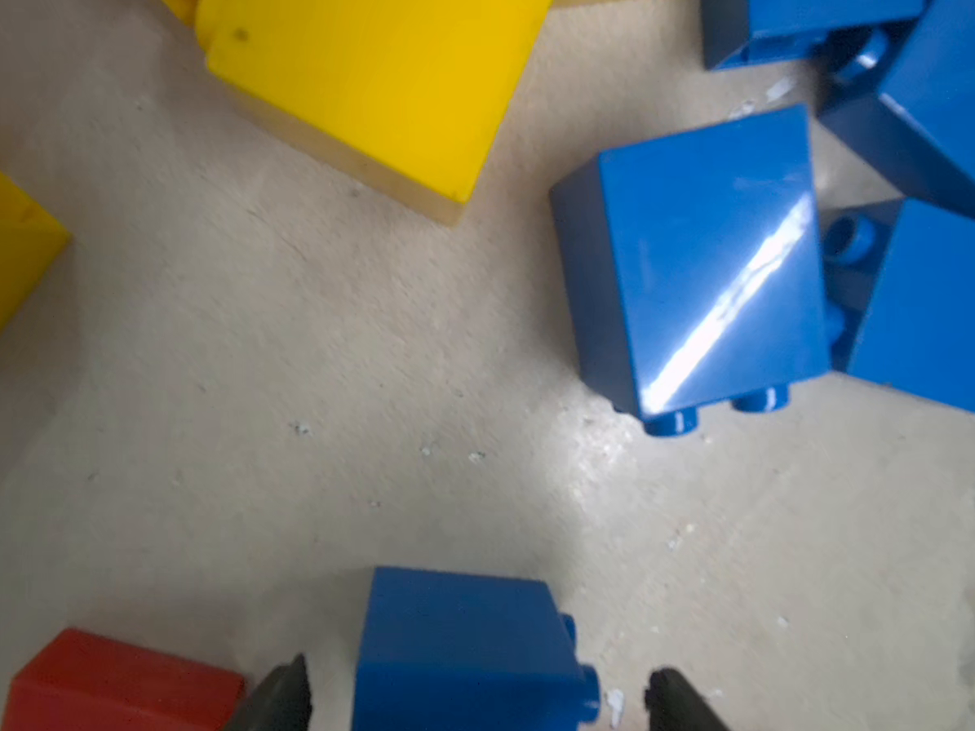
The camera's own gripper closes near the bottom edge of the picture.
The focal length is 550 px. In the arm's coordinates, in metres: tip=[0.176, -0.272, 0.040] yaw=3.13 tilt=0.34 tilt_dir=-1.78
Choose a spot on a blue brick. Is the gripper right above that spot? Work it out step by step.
Blue brick: at (460, 704)
Where the gripper would land: (486, 702)
Gap right in the image: about -0.004 m
Gap up in the image: about 0.004 m
Image right, in the arm's axes = (cos(yaw), sin(yaw)) = (cos(3.13), sin(3.13)) = (-1.000, 0.012)
Image up, in the arm's axes = (-sin(yaw), cos(yaw)) = (-0.012, -1.000)
Move = gap right * image right + gap up * image up = -0.004 * (-1.000, 0.012) + 0.004 * (-0.012, -1.000) = (0.004, -0.004) m
New position = tip + move = (0.176, -0.272) + (0.004, -0.004) = (0.180, -0.276) m
Length of the move = sqrt(0.004^2 + (-0.004)^2) = 0.006 m
Lined up (within 0.02 m)? 0.006 < 0.02, so yes
